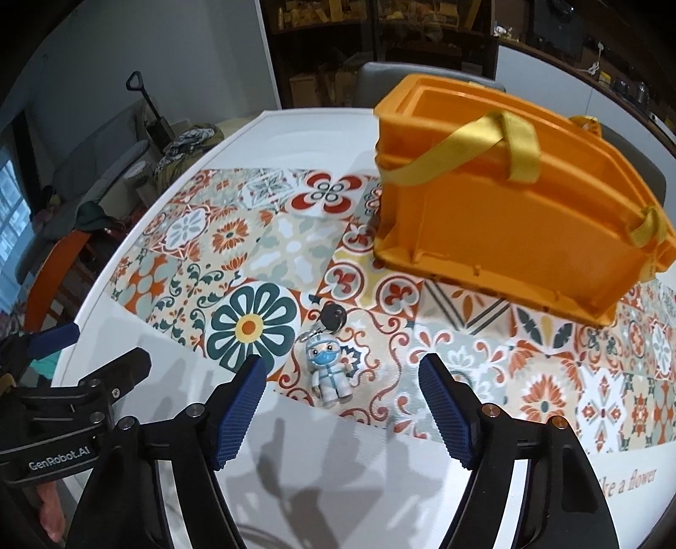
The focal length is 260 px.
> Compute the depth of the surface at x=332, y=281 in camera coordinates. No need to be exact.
24 cm
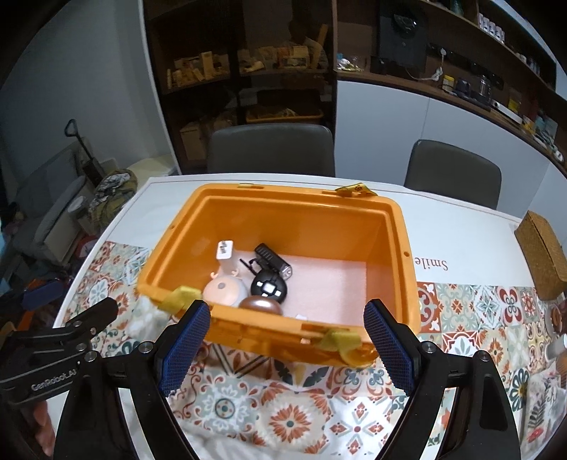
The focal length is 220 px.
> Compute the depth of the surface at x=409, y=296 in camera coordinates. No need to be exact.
18 cm
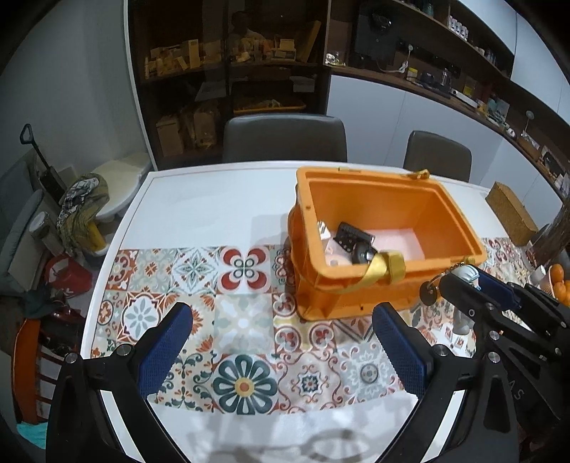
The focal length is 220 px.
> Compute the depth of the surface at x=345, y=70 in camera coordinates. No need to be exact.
68 cm
